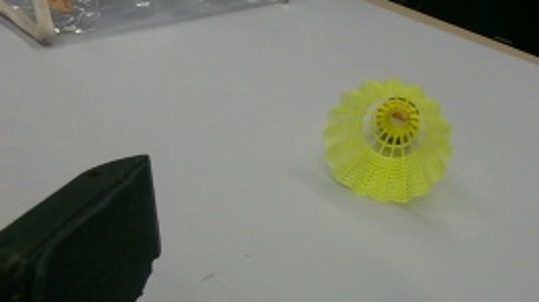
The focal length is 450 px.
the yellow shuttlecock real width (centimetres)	6
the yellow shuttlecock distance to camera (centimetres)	26
